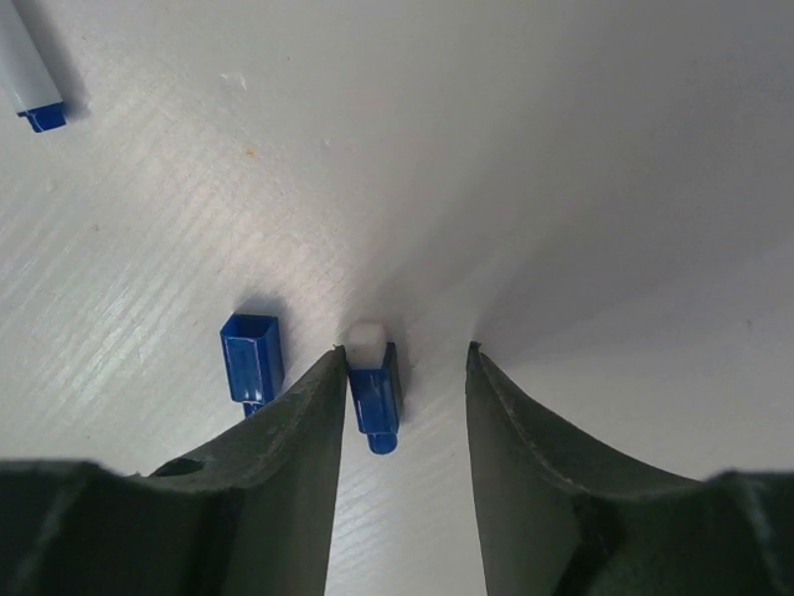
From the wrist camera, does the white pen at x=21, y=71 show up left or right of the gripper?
Left
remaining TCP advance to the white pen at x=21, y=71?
0.033 m
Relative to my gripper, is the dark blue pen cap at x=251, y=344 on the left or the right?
Left
